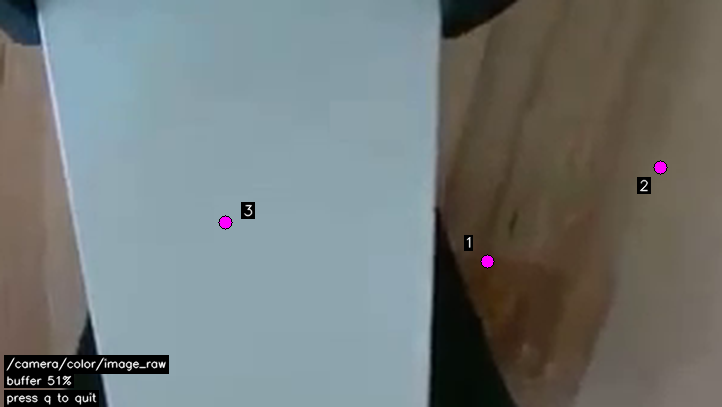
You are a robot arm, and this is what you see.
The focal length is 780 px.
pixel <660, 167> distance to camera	15.6 cm
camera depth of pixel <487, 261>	16.4 cm
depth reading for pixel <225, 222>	10.8 cm
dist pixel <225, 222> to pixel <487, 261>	7.2 cm
